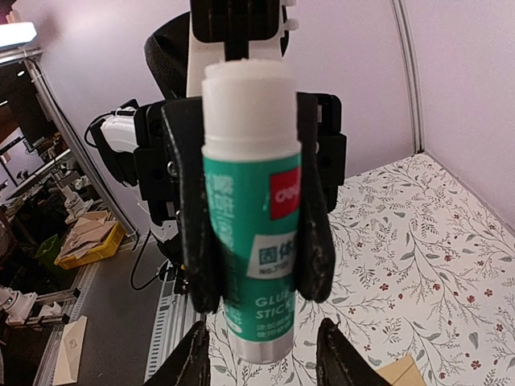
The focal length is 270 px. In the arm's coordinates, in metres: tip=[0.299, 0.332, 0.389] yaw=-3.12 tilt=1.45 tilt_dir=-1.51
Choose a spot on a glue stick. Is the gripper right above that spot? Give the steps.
Glue stick: pixel (251, 150)
Going straight down, the gripper lands at: (262, 331)
Offset right in the image ≈ 0.023 m, after correcting for the viewing angle (in raw pixels, the point is left of the landing spot)
Offset up in the image ≈ -0.008 m, after correcting for the viewing angle (in raw pixels, the point is above the landing spot)
Image right, in the arm's axes = (cos(yaw), sin(yaw)) = (cos(-3.12), sin(-3.12)) = (-1.000, -0.022)
Image up, in the arm's axes = (-sin(yaw), cos(yaw)) = (0.022, -1.000)
Move = offset right × image right + offset up × image up = 0.023 × (-1.000, -0.022) + (-0.008) × (0.022, -1.000) = (-0.023, 0.007) m
Target = tip + move = (0.299, 0.332) + (-0.023, 0.007) = (0.276, 0.339) m
Length of the move = √((-0.023)² + 0.007²) = 0.024 m
Lined up (within 0.02 m)? 0.024 ≥ 0.02, so no
